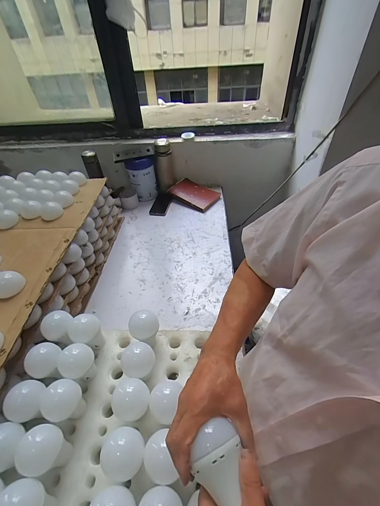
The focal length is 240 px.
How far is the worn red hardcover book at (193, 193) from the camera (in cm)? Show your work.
Edge pixels: (172, 185), (214, 203)
Real size ≈ 21.4 cm
Size in the image = √((214 − 172)² + (203 − 185)²) = 46 px
Depth = focal length × real size ÷ size in the image = 240 × 21.4 ÷ 46 = 111.7 cm
